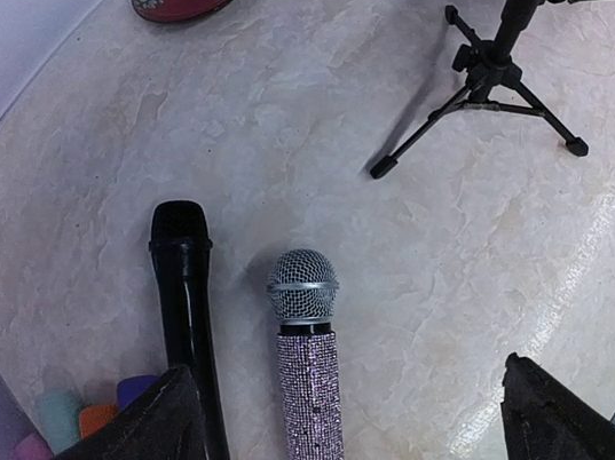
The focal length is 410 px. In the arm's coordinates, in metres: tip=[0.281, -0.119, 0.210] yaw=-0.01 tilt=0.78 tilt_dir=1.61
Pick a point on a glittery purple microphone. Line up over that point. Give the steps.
Glittery purple microphone: at (302, 287)
Where the gripper would land: (365, 342)
Gap right in the image ≈ -0.037 m
Gap up in the image ≈ 0.039 m
Image right, in the arm's axes = (cos(yaw), sin(yaw)) = (cos(-0.01), sin(-0.01)) = (1.000, -0.010)
Image up, in the arm's axes = (-sin(yaw), cos(yaw)) = (0.010, 1.000)
Move = gap right * image right + gap up * image up = -0.037 * (1.000, -0.010) + 0.039 * (0.010, 1.000) = (-0.037, 0.039) m
Goal = tip + move = (0.281, -0.119) + (-0.037, 0.039) = (0.244, -0.080) m
Distance to move = sqrt((-0.037)^2 + 0.039^2) = 0.054 m
Lined up already (within 0.02 m)? 0.054 >= 0.02, so no
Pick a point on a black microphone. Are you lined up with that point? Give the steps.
Black microphone: at (180, 245)
Where the gripper would land: (365, 342)
Gap right in the image ≈ -0.128 m
Gap up in the image ≈ 0.068 m
Image right, in the arm's axes = (cos(yaw), sin(yaw)) = (cos(-0.01), sin(-0.01)) = (1.000, -0.010)
Image up, in the arm's axes = (-sin(yaw), cos(yaw)) = (0.010, 1.000)
Move = gap right * image right + gap up * image up = -0.128 * (1.000, -0.010) + 0.068 * (0.010, 1.000) = (-0.127, 0.069) m
Goal = tip + move = (0.281, -0.119) + (-0.127, 0.069) = (0.154, -0.050) m
Distance to move = sqrt((-0.127)^2 + 0.069^2) = 0.145 m
Lined up (within 0.02 m)? 0.145 >= 0.02, so no
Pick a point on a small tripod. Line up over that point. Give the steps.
Small tripod: at (488, 64)
Where the gripper would land: (365, 342)
Gap right in the image ≈ 0.098 m
Gap up in the image ≈ 0.186 m
Image right, in the arm's axes = (cos(yaw), sin(yaw)) = (cos(-0.01), sin(-0.01)) = (1.000, -0.010)
Image up, in the arm's axes = (-sin(yaw), cos(yaw)) = (0.010, 1.000)
Move = gap right * image right + gap up * image up = 0.098 * (1.000, -0.010) + 0.186 * (0.010, 1.000) = (0.100, 0.185) m
Goal = tip + move = (0.281, -0.119) + (0.100, 0.185) = (0.381, 0.066) m
Distance to move = sqrt(0.100^2 + 0.185^2) = 0.210 m
Lined up already (within 0.02 m)? 0.210 >= 0.02, so no
